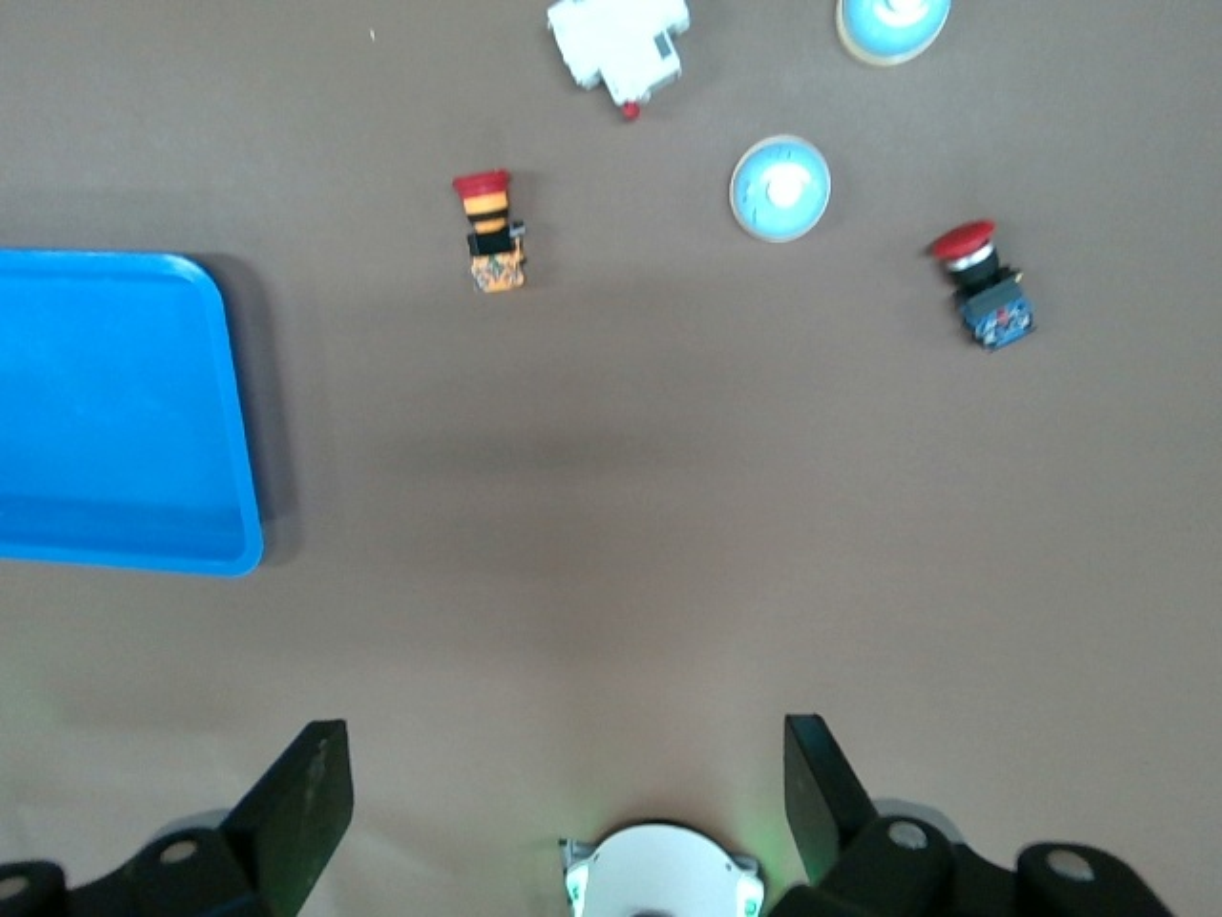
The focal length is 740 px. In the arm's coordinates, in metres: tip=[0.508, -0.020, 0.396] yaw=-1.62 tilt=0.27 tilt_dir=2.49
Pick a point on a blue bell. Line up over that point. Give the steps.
Blue bell: at (884, 33)
Spot straight below the gripper: (679, 363)
Gap right in the picture ≈ 0.117 m
Gap up in the picture ≈ 0.204 m
Picture right, in the arm's axes = (cos(yaw), sin(yaw)) = (cos(-1.62), sin(-1.62)) = (-0.049, -0.999)
Picture up, in the arm's axes = (-sin(yaw), cos(yaw)) = (0.999, -0.049)
Move = gap right × picture right + gap up × picture up = 0.117 × (-0.049, -0.999) + 0.204 × (0.999, -0.049) = (0.198, -0.127) m
Goal = tip + move = (0.508, -0.020) + (0.198, -0.127) = (0.706, -0.147) m
Distance to move = √(0.198² + (-0.127)²) = 0.235 m
Already lined up (within 0.02 m)? 0.235 ≥ 0.02, so no
